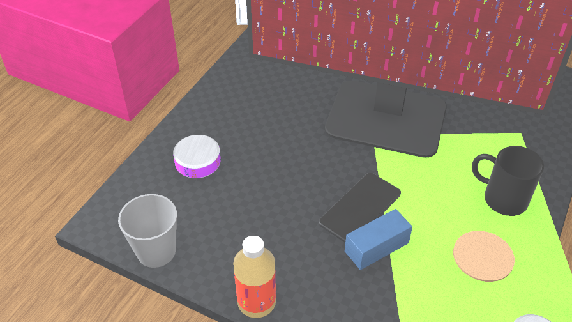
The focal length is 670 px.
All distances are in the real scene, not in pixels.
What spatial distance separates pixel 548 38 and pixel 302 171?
18.82 inches

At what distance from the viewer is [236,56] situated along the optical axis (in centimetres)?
146.4

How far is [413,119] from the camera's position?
131.3cm

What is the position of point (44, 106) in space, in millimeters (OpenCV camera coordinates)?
(-894, -202, 2471)

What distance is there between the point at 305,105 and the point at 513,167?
423mm

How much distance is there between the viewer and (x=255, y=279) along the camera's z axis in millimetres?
953

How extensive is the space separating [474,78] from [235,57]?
52.7 centimetres

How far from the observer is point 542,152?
4.158 ft

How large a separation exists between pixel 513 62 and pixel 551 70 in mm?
63

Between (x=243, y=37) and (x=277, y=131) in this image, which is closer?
(x=277, y=131)

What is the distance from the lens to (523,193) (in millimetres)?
1121

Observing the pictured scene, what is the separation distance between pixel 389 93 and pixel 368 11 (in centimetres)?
19.2

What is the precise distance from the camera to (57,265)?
6.551 feet

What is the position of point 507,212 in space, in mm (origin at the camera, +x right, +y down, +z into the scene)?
(384, 89, 1158)

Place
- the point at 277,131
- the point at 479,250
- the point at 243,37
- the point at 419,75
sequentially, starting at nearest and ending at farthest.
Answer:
1. the point at 479,250
2. the point at 419,75
3. the point at 277,131
4. the point at 243,37

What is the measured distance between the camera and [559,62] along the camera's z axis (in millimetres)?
1118

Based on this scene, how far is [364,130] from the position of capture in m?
1.293

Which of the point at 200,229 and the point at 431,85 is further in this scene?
the point at 431,85

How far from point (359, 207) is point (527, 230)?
11.34 inches

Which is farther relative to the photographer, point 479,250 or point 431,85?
point 431,85

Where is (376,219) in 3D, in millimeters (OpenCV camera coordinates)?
(149, 96, 1099)

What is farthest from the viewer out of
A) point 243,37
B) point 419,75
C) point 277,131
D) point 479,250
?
point 243,37

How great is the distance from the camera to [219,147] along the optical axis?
1233 mm
